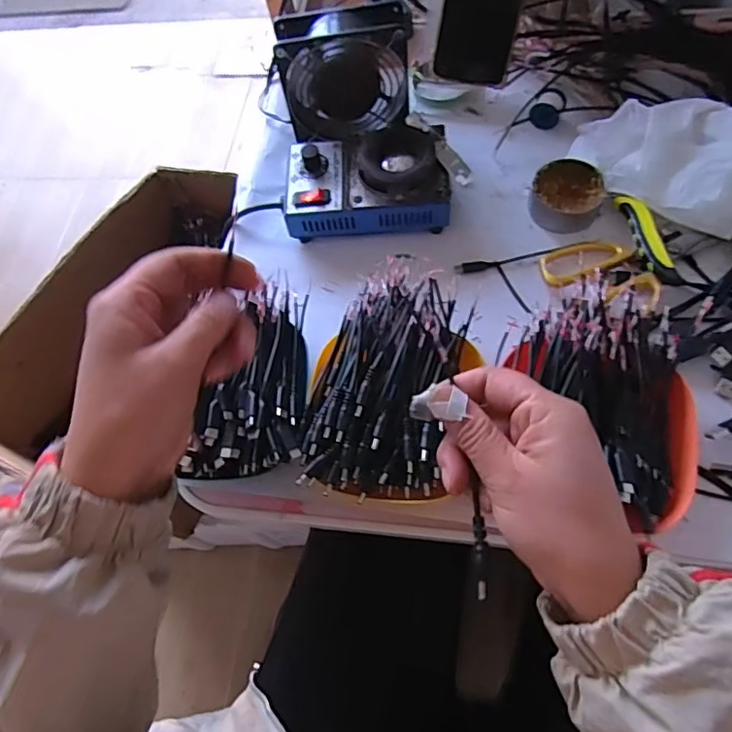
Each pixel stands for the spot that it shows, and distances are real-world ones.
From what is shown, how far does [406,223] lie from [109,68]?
1349 millimetres

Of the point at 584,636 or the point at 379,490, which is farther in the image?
the point at 379,490

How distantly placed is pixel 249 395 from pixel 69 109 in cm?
137.4

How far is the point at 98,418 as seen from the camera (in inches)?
9.92

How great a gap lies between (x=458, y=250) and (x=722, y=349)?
224 mm

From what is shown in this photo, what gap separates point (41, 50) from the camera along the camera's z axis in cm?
152.4

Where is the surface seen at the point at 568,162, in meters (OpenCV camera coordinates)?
(0.184, -0.185, 0.512)

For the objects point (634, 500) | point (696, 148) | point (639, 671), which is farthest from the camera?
point (696, 148)

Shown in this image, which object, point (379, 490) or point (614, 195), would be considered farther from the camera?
point (614, 195)

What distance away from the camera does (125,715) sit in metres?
0.298

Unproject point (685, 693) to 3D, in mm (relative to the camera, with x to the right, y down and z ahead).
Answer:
(125, 128, 223)

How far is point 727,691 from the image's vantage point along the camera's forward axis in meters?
0.218

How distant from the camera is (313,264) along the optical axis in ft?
1.718

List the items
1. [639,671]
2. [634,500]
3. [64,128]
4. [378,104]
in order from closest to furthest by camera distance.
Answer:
1. [639,671]
2. [634,500]
3. [378,104]
4. [64,128]

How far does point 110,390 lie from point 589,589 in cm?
23.1

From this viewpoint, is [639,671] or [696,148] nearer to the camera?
[639,671]

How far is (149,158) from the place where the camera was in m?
1.387

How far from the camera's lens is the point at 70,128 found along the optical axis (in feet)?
4.582

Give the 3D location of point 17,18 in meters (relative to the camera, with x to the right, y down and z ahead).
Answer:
(-1.051, -1.048, 1.664)

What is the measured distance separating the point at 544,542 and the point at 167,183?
74.3 centimetres

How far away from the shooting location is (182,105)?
4.625 ft

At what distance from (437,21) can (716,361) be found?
0.410m

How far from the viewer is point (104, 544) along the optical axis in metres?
0.254
